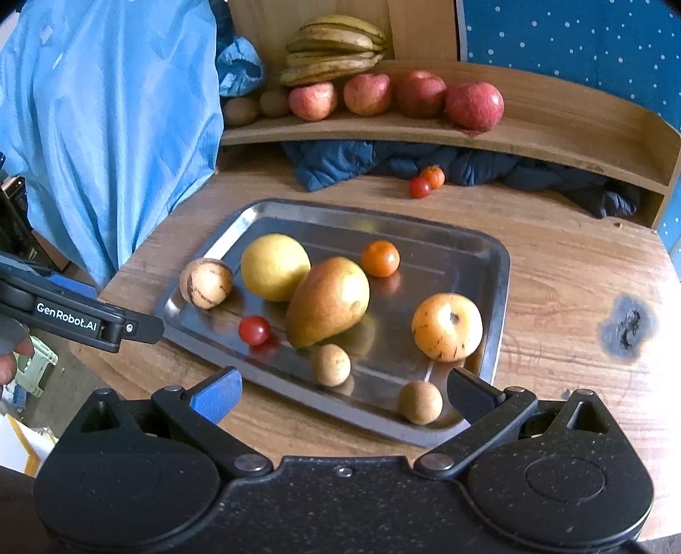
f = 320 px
<question>Turn this picture through a half turn: is the steel tray at (500, 272) then on the right or left of it?
A. left
B. right</question>
<answer>A. left</answer>
<question>Someone meant to say 'the left one' of the orange apple-like fruit at (447, 326) and the brown pear, as the camera sees them, but said 'the right one' by mistake. Which did they intend, the brown pear or the orange apple-like fruit at (447, 326)?
A. the brown pear
B. the orange apple-like fruit</question>
<answer>A. the brown pear</answer>
<question>If crop_x is updated from the orange apple-like fruit at (447, 326)'s center x to the striped pale fruit at (205, 282)'s center x, does the crop move toward the right or left?
A. left
B. right</question>
<answer>A. left</answer>
